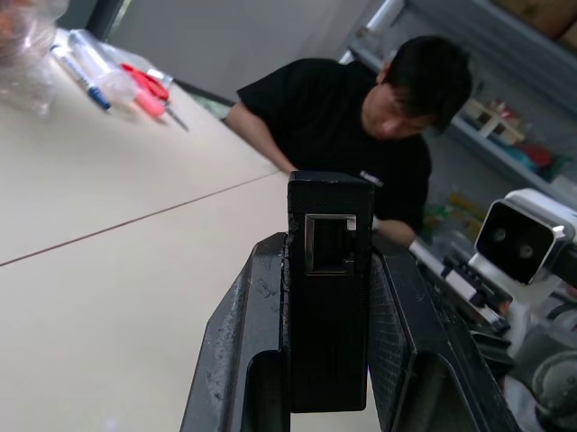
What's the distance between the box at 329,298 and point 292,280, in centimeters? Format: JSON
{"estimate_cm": 1.0}
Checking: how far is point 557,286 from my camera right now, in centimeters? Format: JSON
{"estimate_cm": 19.8}
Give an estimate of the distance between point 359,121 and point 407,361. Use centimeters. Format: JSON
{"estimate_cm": 95.9}
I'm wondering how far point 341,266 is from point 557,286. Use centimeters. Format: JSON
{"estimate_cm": 18.0}
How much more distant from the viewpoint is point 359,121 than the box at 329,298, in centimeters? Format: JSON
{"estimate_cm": 87.5}
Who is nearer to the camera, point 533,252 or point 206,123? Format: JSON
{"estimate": "point 533,252"}
